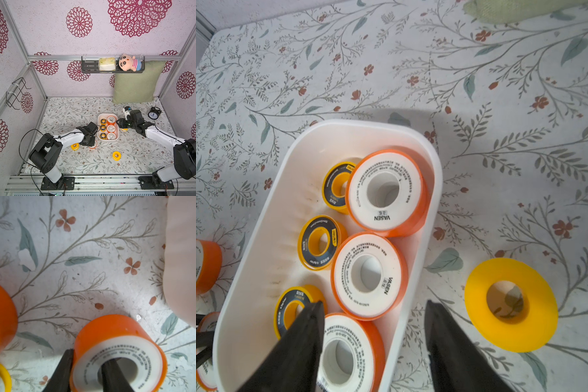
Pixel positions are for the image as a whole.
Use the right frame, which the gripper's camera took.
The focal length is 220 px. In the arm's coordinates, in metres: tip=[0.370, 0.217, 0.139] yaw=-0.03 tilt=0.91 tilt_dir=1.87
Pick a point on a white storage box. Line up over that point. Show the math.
White storage box: at (265, 245)
Where the gripper would land: (413, 305)
Error right in the picture ~ -0.157 m
Error up in the picture ~ 0.049 m
Picture right, in the arm's axes = (cos(yaw), sin(yaw)) = (cos(-0.03), sin(-0.03)) = (1.000, -0.030)
Picture up, in the arm's axes = (-sin(yaw), cos(yaw)) = (0.030, 1.000)
Move = error right * picture right + error up * picture up = -0.157 * (1.000, -0.030) + 0.049 * (0.030, 1.000) = (-0.156, 0.054) m
Target = tip + move = (0.370, 0.217) + (-0.156, 0.054) = (0.214, 0.271) m
Distance to move = sqrt((-0.156)**2 + 0.054**2) = 0.165 m
Lined up already (within 0.02 m)? 0.165 >= 0.02, so no
